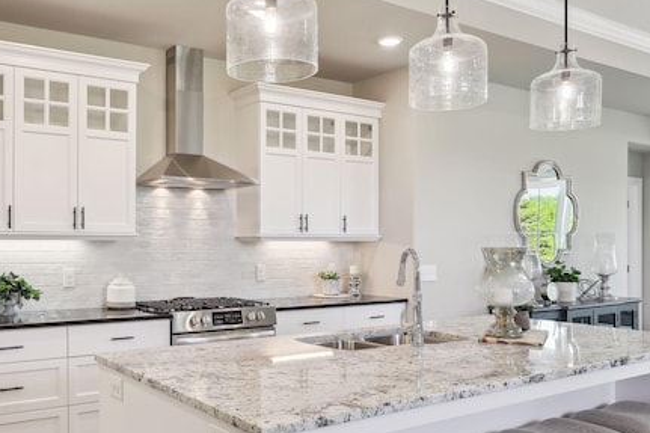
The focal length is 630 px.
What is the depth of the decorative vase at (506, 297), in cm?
261.3
